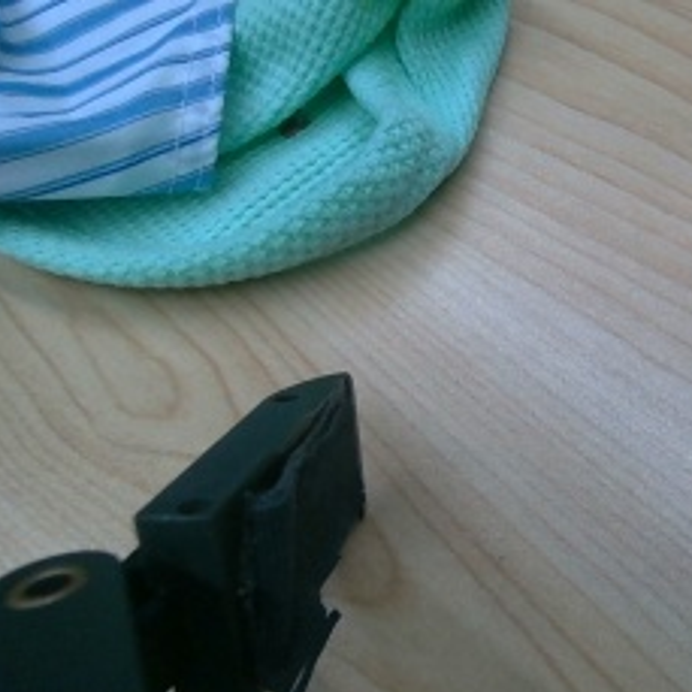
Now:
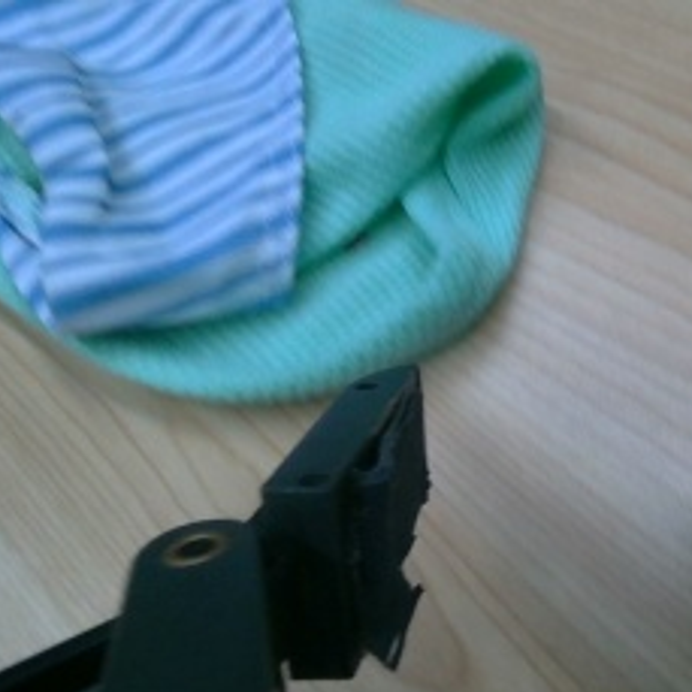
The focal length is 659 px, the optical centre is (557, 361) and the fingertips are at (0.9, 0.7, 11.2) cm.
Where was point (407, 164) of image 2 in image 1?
[352, 34]
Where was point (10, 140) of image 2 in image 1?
out of view
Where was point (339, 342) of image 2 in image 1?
[268, 227]
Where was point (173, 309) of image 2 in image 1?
[71, 182]
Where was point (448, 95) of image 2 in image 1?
out of view
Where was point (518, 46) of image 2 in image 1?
out of view
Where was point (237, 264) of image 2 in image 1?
[149, 135]
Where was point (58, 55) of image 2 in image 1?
out of view
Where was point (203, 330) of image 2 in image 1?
[109, 210]
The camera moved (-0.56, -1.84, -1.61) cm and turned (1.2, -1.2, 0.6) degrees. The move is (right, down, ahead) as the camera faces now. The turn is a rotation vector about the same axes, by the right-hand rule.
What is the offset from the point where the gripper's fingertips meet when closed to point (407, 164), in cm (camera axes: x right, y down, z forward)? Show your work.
In image 1: (352, 34)
Lens distortion: small
With the camera's turn undone = (352, 34) rotated by (-1.2, 1.2, -0.6) degrees = (366, 55)
Shift in y = 55 - 164 = -109 px
Pixels from centre = 55 - 361 = -306 px
Depth = (focal length · move down - pixels from centre · move ahead) / shift = (659 · (-1.84) - (-306) · (-1.61)) / (-109) = (-1212.56 - 492.66) / (-109) = -1705.22 / (-109) = 15.6 cm
Right of the camera = (x - centre x) · depth / focal length = (407 - 557) · 15.6 / 659 = -3.6 cm
Down from the camera = (y - centre y) · depth / focal length = (164 - 361) · 15.6 / 659 = -4.7 cm
From the fingertips = (right, down, depth) - fingertips = (-3.6, -4.7, 15.6) - (0.9, 0.7, 11.2) = (-4.5, -5.4, 4.4) cm
Between the fingers? no
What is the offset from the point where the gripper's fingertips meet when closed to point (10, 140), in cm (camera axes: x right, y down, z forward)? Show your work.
In image 1: out of view, so can't triangulate
Estimated depth ≈ 14.5 cm
Right of the camera ≈ -12.2 cm
Down from the camera ≈ -4.9 cm
From the fingertips = (right, down, depth) - fingertips = (-12.2, -4.9, 14.5) - (0.9, 0.7, 11.2) = (-13.1, -5.6, 3.3) cm
Between the fingers? no
